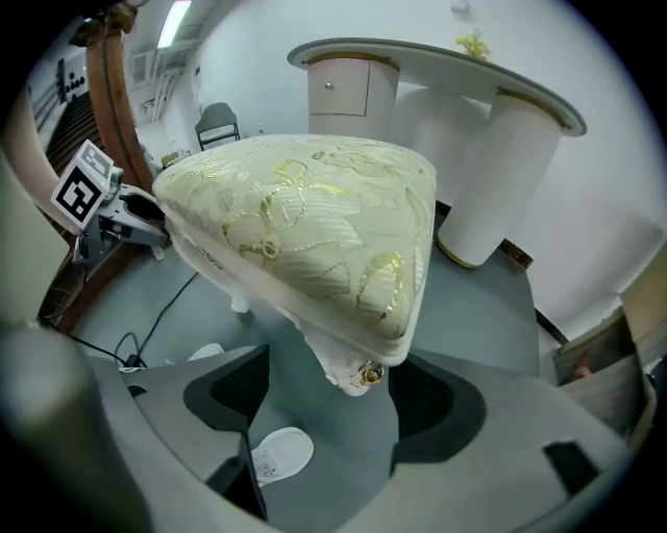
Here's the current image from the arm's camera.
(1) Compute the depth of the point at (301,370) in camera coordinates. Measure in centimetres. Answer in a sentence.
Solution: In this image, the depth of the point at (301,370) is roughly 36.8 centimetres.
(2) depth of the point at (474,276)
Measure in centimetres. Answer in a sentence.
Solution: The distance between the lens and the point at (474,276) is 58.8 centimetres.
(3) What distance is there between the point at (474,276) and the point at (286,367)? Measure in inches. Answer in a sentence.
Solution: The segment joining the point at (474,276) and the point at (286,367) has a length of 33.7 inches.
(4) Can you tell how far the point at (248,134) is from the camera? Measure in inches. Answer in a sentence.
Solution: From the viewpoint of this photo, the point at (248,134) is 56.0 inches away.
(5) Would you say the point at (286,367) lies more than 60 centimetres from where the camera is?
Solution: No.
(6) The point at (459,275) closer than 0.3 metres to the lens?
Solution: No.
